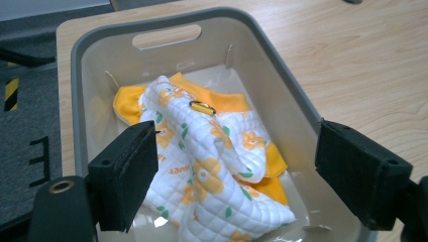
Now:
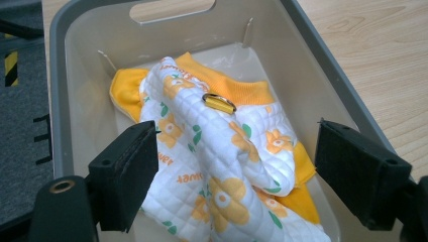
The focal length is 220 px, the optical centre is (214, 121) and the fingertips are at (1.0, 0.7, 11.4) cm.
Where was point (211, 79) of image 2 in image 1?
[198, 92]
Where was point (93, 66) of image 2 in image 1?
[100, 83]
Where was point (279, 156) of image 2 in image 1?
[252, 151]
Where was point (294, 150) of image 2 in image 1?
[266, 148]
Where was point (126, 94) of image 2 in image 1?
[127, 106]
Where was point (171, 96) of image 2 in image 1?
[164, 104]
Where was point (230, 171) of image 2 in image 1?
[208, 153]
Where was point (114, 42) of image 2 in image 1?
[118, 65]
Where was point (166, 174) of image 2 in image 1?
[160, 168]
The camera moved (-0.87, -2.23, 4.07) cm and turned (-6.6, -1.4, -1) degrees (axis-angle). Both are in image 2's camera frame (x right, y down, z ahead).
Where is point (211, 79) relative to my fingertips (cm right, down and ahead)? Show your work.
Same point in image 1: (198, 92)
Lens distortion: small
Without the rotation = (198, 92) rotated by (6.6, 1.4, 1) degrees = (204, 66)
Shift in y = 66 - 79 = -13 px
Pixels from centre = 66 - 121 = -55 px
Depth = (focal length * move down - pixels from centre * move ahead) / shift = (220 * (-2.23) - (-55) * 4.07) / (-13) = (-490.6 - (-223.85)) / (-13) = -266.75 / (-13) = 20.5 cm
Right of the camera = (x - centre x) * depth / focal length = (211 - 214) * 20.5 / 220 = -0.3 cm
Down from the camera = (y - centre y) * depth / focal length = (79 - 121) * 20.5 / 220 = -3.9 cm
Offset = (right, down, depth) - fingertips = (-0.3, -3.9, 20.5) - (1.0, 0.7, 11.4) = (-1.3, -4.6, 9.1) cm
Would closing now pinch that exact spot? no
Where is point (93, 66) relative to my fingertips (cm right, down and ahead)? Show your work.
Same point in image 1: (100, 83)
Lens distortion: small
Without the rotation = (100, 83) rotated by (6.6, 1.4, 1) degrees = (105, 55)
Shift in x = 105 - 93 = 12 px
Pixels from centre = 105 - 214 = -109 px
Depth = (focal length * move right - pixels from centre * move ahead) / shift = (220 * (-0.87) - (-109) * 4.07) / 12 = (-191.4 - (-443.63)) / 12 = 252.23 / 12 = 21.0 cm
Right of the camera = (x - centre x) * depth / focal length = (93 - 214) * 21.0 / 220 = -11.6 cm
Down from the camera = (y - centre y) * depth / focal length = (66 - 121) * 21.0 / 220 = -5.2 cm
Offset = (right, down, depth) - fingertips = (-11.6, -5.2, 21.0) - (1.0, 0.7, 11.4) = (-12.6, -5.9, 9.6) cm
Would closing now pinch that exact spot? no
